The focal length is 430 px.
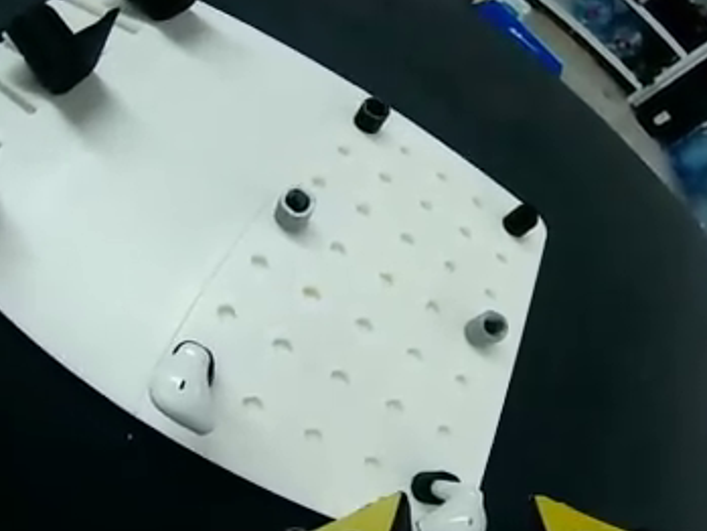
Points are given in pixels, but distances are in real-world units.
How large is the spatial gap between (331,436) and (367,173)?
0.099 metres

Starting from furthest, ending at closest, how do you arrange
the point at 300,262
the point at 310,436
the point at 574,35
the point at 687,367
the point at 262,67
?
the point at 574,35, the point at 687,367, the point at 262,67, the point at 300,262, the point at 310,436

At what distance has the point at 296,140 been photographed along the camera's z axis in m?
0.163

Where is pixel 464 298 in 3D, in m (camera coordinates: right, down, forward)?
(0.042, 0.012, 0.157)

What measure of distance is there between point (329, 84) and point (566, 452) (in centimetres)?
19.4

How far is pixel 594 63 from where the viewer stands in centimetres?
241.0

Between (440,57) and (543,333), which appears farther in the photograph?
(440,57)

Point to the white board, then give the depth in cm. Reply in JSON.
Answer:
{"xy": [177, 213], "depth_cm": 13.4}

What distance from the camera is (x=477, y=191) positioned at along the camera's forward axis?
0.185 metres

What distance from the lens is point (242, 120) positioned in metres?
0.158

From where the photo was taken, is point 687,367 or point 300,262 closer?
point 300,262

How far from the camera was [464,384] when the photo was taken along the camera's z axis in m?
0.142

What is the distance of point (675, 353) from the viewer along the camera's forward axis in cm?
21.0

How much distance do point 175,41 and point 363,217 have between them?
0.410 ft

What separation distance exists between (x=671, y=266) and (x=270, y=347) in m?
0.286

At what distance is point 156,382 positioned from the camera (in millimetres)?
81

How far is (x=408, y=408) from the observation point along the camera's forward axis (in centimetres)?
13.2

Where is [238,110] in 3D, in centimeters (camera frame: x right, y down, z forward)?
(-4.9, -6.2, 16.0)

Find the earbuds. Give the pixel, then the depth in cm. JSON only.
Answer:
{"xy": [185, 380], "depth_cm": 8.3}
